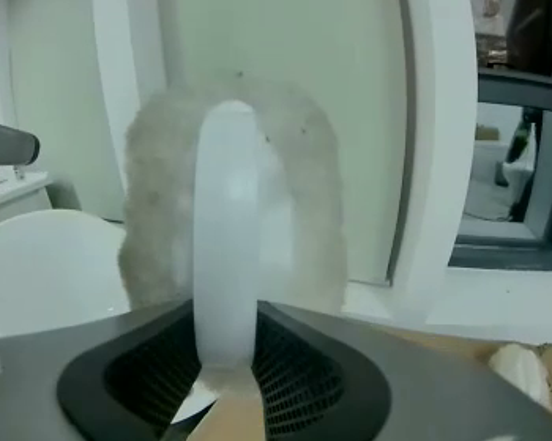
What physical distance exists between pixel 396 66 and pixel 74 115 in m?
1.480

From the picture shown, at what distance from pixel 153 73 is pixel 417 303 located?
44.14 inches

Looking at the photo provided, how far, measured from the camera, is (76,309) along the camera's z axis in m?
0.894

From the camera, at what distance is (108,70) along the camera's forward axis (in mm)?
631

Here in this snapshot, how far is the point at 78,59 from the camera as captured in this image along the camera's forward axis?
2.506ft

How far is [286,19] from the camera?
0.546 metres

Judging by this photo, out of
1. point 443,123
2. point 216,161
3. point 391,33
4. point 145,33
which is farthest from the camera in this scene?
point 145,33

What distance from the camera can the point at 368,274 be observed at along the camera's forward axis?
81.6 centimetres

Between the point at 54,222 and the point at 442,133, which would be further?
the point at 54,222

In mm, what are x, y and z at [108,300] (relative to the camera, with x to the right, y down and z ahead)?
(-795, 415, 964)

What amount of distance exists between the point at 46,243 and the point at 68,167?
22.55 inches

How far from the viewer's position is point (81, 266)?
929mm

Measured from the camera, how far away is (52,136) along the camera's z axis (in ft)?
3.484

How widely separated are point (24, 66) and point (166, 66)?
1.462 metres

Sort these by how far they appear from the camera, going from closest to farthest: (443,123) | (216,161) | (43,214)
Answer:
1. (216,161)
2. (443,123)
3. (43,214)

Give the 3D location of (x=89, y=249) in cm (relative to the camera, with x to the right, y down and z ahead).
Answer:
(-89.0, 16.8, 93.6)

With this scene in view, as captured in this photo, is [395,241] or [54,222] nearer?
[395,241]

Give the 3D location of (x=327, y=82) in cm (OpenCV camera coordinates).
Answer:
(15.5, -37.9, 60.2)

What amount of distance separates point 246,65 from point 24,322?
4.698ft

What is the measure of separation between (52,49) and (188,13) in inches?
40.42

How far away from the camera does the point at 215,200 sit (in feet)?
0.254

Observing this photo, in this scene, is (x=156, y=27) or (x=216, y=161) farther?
(x=156, y=27)

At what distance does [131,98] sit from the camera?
2.169ft
